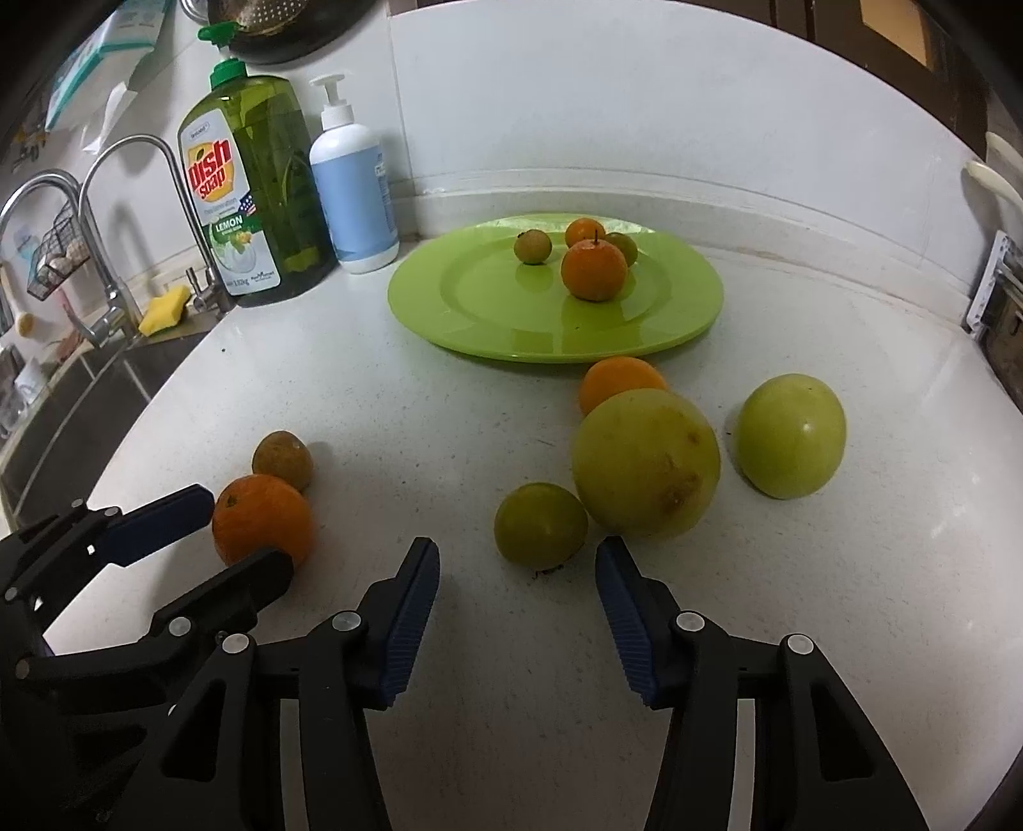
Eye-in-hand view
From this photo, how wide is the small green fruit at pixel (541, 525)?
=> 2.9cm
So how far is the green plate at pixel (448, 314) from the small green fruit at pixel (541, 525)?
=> 15.1cm
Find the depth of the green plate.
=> 22.0cm
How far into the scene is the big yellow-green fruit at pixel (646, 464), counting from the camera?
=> 10.3cm
